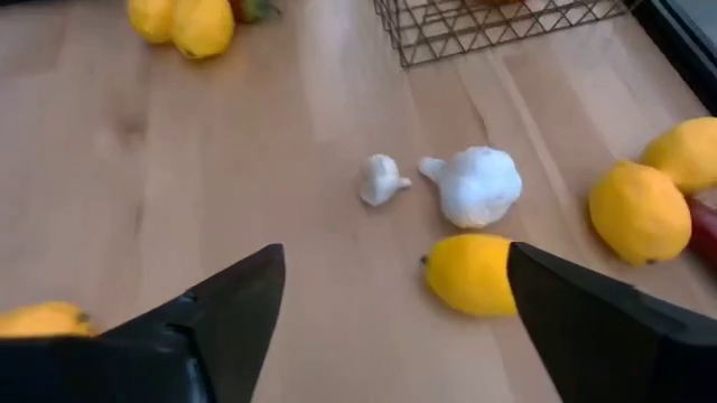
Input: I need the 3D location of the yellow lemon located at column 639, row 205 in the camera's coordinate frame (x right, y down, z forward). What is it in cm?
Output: 17.7, 0.3, 22.7
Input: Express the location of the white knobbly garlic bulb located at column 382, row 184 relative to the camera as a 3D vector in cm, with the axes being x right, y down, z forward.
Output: 1.7, -1.1, 25.4
